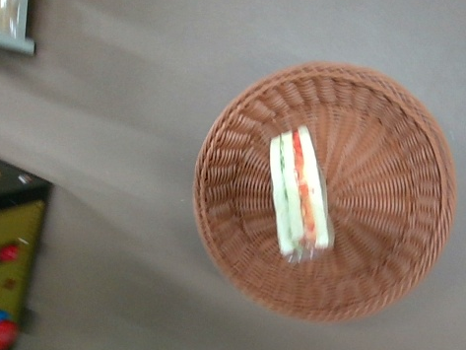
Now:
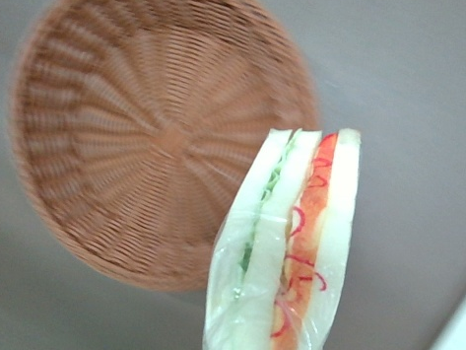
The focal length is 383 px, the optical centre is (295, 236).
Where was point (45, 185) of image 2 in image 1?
[221, 243]
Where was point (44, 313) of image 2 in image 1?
[212, 340]
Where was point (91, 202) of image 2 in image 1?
[253, 252]
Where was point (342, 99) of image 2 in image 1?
[463, 146]
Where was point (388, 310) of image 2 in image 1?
out of view
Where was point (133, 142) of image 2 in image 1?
hidden
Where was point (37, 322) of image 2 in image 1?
[207, 348]
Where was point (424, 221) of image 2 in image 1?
out of view
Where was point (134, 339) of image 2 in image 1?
out of view
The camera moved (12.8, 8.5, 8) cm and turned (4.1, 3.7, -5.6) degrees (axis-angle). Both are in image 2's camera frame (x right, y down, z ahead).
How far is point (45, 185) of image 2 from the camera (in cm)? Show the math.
In image 1: (221, 243)
Lens distortion: small
Corrected for the turn = (221, 243) rotated by (-4.1, -3.7, 5.6) degrees = (193, 262)
Shift in x = 193 − 45 = 148 px
Pixels from centre = 193 − 295 = -102 px
Depth = (focal length × move right − pixels from centre × move ahead) / shift = (383 × 12.8 − (-102) × 8) / 148 = (4902.4 − (-816)) / 148 = 5718.4 / 148 = 38.6 cm
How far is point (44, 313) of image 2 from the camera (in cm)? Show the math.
In image 1: (212, 340)
Lens distortion: small
Corrected for the turn = (212, 340) rotated by (-4.1, -3.7, 5.6) degrees = (172, 362)
Shift in x = 172 − 44 = 128 px
Pixels from centre = 172 − 295 = -123 px
Depth = (focal length × move right − pixels from centre × move ahead) / shift = (383 × 12.8 − (-123) × 8) / 128 = (4902.4 − (-984)) / 128 = 5886.4 / 128 = 46.0 cm
